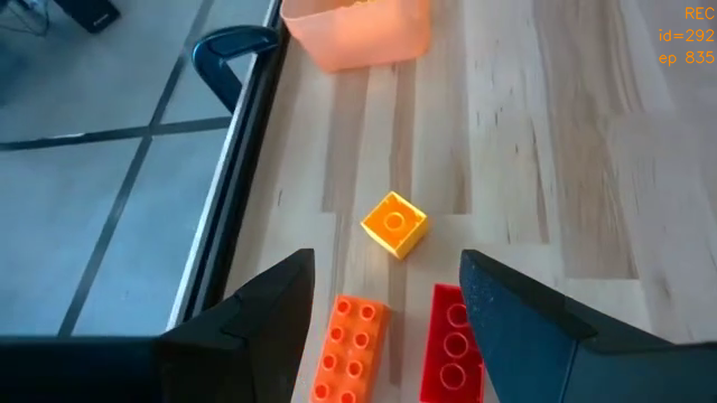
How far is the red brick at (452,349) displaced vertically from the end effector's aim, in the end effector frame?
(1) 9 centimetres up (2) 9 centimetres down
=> (2) 9 centimetres down
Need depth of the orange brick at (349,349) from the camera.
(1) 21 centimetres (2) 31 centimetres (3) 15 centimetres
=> (1) 21 centimetres
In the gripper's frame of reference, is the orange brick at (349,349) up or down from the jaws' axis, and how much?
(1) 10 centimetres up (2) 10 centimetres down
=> (2) 10 centimetres down
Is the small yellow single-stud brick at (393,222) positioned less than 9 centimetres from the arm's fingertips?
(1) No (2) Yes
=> (1) No
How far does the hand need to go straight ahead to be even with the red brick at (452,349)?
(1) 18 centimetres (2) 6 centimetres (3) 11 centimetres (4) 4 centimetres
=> (2) 6 centimetres
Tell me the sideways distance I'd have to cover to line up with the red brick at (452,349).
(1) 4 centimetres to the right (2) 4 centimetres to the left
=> (1) 4 centimetres to the right
